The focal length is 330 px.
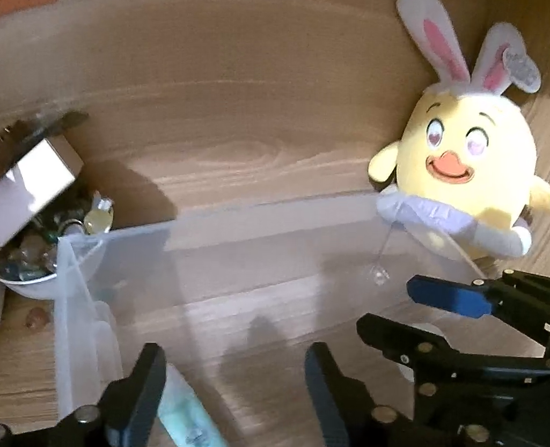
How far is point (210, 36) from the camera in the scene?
22.7 cm

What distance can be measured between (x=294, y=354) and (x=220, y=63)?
23.0 centimetres

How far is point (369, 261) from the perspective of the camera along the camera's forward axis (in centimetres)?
29.9

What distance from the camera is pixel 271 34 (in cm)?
24.5

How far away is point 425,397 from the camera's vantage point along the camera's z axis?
10.0cm

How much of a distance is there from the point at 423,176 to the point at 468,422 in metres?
0.249

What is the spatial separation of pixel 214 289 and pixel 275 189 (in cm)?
14.5

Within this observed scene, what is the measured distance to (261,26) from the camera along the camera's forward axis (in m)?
0.237

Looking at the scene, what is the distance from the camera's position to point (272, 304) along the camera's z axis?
0.246 metres

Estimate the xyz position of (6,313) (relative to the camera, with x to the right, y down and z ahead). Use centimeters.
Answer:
(-21.1, 6.5, 19.0)

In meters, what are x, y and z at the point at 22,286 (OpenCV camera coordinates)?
(-0.161, 0.036, 0.163)

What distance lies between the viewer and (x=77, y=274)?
6.31 inches

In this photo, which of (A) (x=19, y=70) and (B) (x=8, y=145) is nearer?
(B) (x=8, y=145)

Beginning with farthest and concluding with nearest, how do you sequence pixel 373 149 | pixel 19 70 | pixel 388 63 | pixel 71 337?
pixel 373 149
pixel 388 63
pixel 19 70
pixel 71 337

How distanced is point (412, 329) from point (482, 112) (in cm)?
22.2

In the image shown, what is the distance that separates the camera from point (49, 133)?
16.6cm

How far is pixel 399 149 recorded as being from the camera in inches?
13.52

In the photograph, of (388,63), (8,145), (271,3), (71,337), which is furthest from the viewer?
(388,63)

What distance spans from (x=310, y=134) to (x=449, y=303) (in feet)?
0.696

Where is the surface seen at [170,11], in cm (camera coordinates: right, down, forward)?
(-7.1, -16.2, 20.1)

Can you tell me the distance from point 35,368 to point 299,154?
303 mm

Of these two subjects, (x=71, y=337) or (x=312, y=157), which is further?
(x=312, y=157)

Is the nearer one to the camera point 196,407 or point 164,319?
point 196,407
